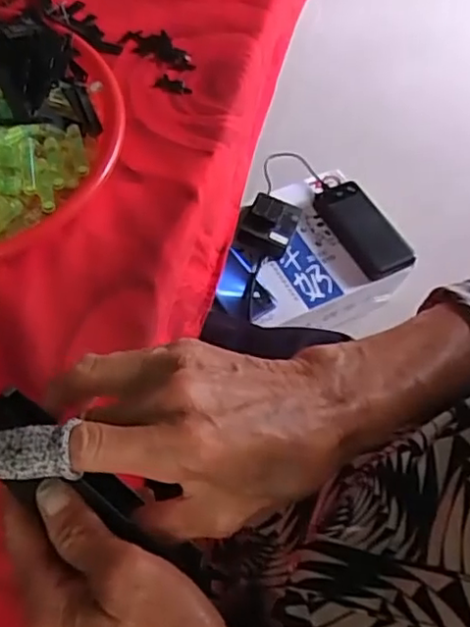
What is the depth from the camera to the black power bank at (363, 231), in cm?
88.7
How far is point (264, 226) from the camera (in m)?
0.857
